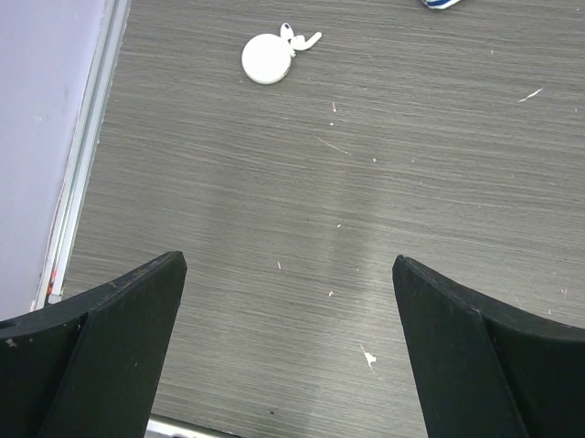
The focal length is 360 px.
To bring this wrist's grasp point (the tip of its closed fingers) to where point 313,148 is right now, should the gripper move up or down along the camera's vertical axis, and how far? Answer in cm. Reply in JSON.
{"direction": "up", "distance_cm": 8.8}

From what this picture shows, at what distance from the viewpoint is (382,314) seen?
33.4 centimetres

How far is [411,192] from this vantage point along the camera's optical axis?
1.118 ft

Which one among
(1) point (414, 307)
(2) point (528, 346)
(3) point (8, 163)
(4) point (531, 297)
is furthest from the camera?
(3) point (8, 163)

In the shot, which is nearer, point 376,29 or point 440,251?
point 440,251

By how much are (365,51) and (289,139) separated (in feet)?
0.384

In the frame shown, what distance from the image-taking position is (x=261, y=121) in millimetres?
362

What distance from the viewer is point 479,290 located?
0.326 meters

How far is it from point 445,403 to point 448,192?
271mm

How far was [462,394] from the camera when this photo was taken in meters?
0.090

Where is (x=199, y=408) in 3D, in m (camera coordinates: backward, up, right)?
(-0.344, -0.182, -0.090)

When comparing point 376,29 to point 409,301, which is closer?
point 409,301

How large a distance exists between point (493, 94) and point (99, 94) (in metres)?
0.407

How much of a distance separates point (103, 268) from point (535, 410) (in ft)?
1.265

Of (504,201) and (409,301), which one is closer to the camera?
(409,301)

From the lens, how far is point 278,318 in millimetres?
344

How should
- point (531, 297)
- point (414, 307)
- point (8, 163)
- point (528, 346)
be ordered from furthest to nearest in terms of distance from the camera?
1. point (8, 163)
2. point (531, 297)
3. point (414, 307)
4. point (528, 346)

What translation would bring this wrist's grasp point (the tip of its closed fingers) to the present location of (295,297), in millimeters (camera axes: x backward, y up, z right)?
(-194, -57, 5)

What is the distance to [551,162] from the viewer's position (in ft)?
1.082

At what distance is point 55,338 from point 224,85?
1.129 feet

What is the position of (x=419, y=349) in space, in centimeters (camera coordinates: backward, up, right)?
(-11.9, -4.3, 4.2)

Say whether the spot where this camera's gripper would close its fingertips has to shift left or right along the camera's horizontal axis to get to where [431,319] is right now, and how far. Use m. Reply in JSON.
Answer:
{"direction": "right", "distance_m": 0.045}

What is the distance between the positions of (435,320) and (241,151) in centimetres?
29.0

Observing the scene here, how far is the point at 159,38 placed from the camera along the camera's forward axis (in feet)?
1.255

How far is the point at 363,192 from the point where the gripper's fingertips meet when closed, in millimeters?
213

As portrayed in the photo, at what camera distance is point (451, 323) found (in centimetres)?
9.6

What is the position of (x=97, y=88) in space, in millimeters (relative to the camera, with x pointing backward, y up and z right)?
(-388, 144, -214)
